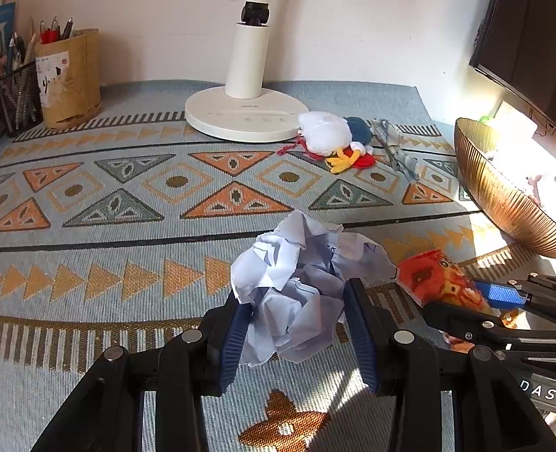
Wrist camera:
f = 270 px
Seen from the camera, the patterned woven table mat at pixel [123, 203] lies at a depth of 185 mm.
Pixel [246, 77] has a depth from the camera of 301 mm.
Measured from the camera, the closer of pixel [139, 361] and pixel [499, 44] is pixel [139, 361].
From the lens, pixel [168, 178] is about 214 mm away.
Looking through the camera, pixel [89, 199] is about 182 mm away.
